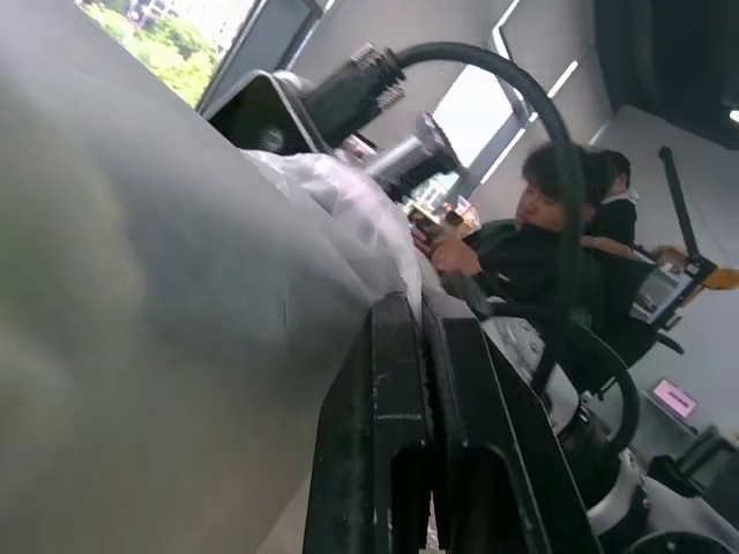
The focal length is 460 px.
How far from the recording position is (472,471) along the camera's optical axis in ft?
0.190

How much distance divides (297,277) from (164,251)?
2.5cm

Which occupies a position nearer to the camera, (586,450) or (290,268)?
(290,268)

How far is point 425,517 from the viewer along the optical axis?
0.207 feet

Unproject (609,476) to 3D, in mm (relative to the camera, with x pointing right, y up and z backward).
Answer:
(129, -106, -243)

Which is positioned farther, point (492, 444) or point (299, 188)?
point (299, 188)

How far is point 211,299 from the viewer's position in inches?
2.96

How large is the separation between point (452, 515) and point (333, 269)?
0.050 metres

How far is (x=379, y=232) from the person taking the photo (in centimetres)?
10.1

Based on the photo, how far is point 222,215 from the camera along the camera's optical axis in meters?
0.077

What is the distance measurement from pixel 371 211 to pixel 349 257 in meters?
0.014

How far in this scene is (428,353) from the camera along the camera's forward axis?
0.075m

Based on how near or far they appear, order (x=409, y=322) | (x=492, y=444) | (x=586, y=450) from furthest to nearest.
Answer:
(x=586, y=450) > (x=409, y=322) > (x=492, y=444)

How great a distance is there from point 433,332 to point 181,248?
0.043 metres

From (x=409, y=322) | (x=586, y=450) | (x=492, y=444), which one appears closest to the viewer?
(x=492, y=444)

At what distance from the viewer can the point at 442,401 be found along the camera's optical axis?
64 millimetres

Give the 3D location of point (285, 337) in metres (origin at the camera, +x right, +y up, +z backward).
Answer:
(-0.016, -0.011, -0.087)

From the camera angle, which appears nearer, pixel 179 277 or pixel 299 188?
pixel 179 277

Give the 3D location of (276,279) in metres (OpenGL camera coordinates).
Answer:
(-0.017, 0.000, -0.084)

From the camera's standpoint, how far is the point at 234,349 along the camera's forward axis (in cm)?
8.0

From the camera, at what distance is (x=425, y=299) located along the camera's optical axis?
0.275 ft

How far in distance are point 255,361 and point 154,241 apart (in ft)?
0.090

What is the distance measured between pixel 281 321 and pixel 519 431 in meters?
0.046
